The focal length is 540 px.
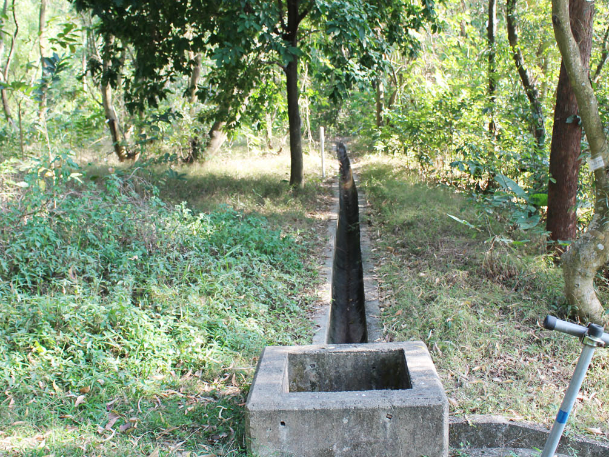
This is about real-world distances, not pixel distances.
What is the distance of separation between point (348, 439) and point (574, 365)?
2.32 m

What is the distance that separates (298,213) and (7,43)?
39.6 feet

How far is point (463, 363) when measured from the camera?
4449 millimetres

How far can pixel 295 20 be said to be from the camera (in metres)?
9.78

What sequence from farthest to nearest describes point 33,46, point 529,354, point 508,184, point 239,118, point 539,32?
point 33,46 → point 239,118 → point 539,32 → point 508,184 → point 529,354

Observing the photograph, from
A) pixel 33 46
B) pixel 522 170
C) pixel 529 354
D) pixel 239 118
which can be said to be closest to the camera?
pixel 529 354

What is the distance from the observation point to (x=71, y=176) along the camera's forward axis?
5754 mm

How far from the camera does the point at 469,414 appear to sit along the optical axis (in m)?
3.77

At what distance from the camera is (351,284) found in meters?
7.78

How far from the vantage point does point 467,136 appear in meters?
9.94

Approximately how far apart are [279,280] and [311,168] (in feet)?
29.6

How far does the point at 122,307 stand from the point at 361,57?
6.42m

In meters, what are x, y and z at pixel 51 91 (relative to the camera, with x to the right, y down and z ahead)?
(-3.26, -1.76, 7.05)

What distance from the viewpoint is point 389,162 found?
50.0 feet

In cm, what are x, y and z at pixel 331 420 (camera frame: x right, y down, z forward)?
(16, 116, 325)

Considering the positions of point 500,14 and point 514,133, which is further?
point 500,14

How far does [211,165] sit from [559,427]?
36.3 ft

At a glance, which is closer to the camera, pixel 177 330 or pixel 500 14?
pixel 177 330

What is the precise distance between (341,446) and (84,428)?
1.62 metres

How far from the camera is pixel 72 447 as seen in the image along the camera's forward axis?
10.6ft

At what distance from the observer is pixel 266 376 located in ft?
11.7

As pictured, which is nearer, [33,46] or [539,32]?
[539,32]

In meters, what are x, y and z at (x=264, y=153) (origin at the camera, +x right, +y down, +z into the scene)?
(-1.20, -2.27, 16.43)
